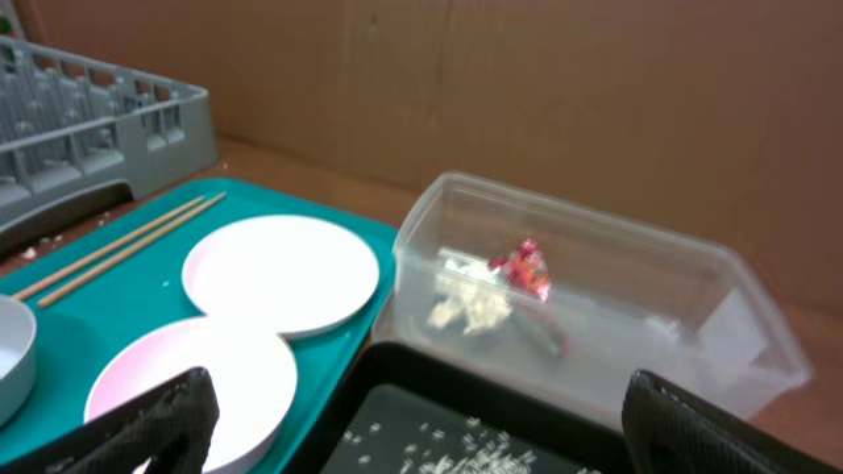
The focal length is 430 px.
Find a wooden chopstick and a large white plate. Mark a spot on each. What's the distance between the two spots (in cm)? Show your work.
Wooden chopstick: at (141, 244), depth ~ 43.7 cm
Large white plate: at (282, 270), depth ~ 44.3 cm
Difference across the image ~ 14.7 cm
Depth difference = 44.3 - 43.7 = 0.6 cm
Distance = sqrt(difference across the image**2 + depth difference**2) = sqrt(14.7**2 + 0.6**2) = 14.7 cm
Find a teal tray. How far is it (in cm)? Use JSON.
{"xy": [133, 300], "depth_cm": 37.9}
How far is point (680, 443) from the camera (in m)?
0.075
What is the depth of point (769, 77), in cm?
46.7
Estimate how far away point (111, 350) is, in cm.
33.2
